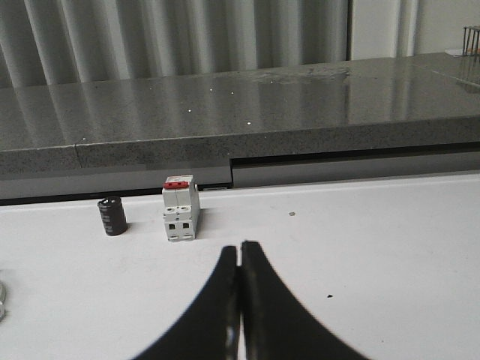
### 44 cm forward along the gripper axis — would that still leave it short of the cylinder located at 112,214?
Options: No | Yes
No

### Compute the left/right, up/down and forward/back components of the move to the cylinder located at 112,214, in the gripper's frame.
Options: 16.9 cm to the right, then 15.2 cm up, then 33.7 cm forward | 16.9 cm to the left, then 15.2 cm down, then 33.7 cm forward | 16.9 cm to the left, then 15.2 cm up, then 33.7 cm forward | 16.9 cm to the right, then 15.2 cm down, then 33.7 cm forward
16.9 cm to the left, then 15.2 cm down, then 33.7 cm forward

